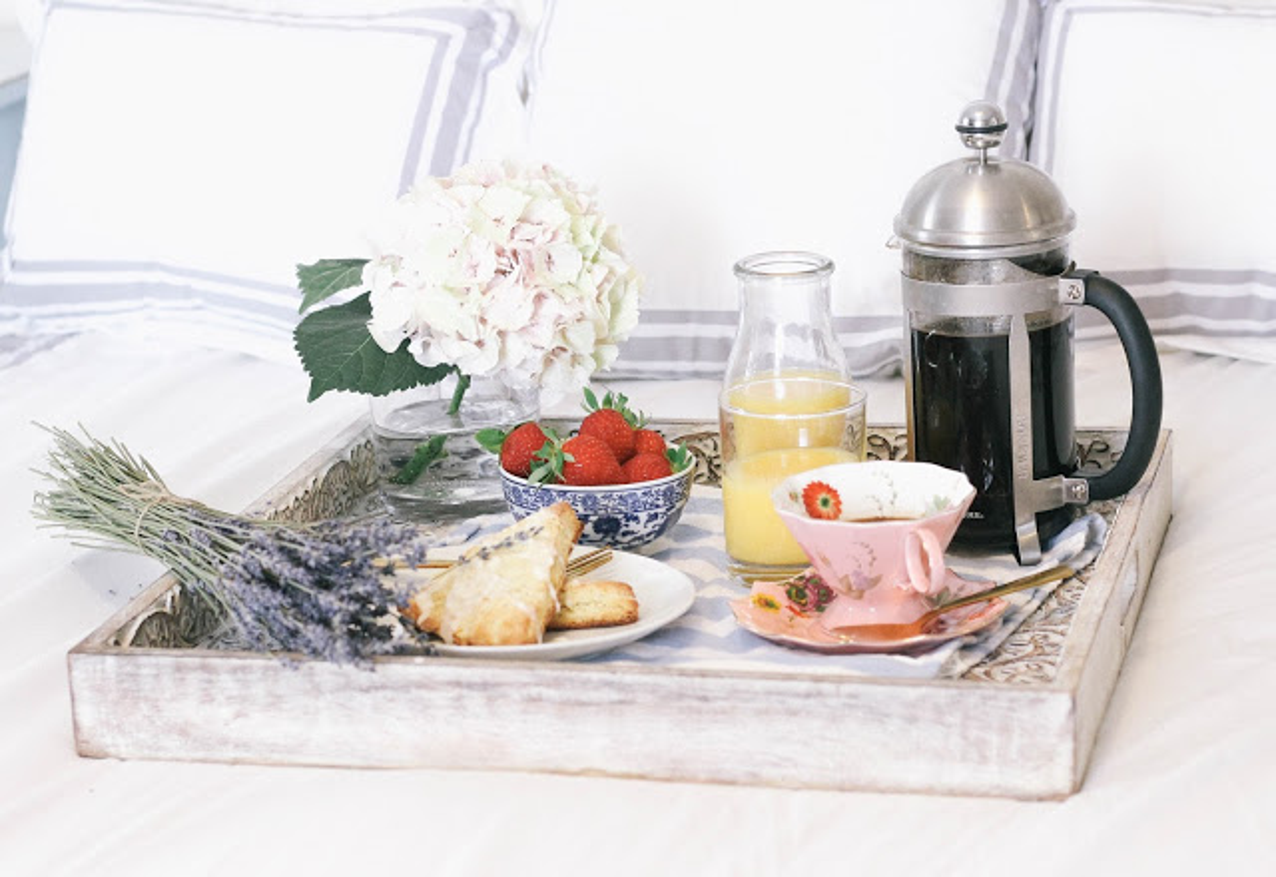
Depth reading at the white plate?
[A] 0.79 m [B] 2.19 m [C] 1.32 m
C
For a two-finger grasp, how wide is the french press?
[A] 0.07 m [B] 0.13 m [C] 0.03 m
B
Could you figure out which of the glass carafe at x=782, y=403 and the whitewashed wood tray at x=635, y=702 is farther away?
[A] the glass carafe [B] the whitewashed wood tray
A
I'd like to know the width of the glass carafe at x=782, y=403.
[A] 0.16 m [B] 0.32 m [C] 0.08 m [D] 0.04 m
C
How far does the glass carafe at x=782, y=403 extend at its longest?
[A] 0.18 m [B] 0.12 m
A
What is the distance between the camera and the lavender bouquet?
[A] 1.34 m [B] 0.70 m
A
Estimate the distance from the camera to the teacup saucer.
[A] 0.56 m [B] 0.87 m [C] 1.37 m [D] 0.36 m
C
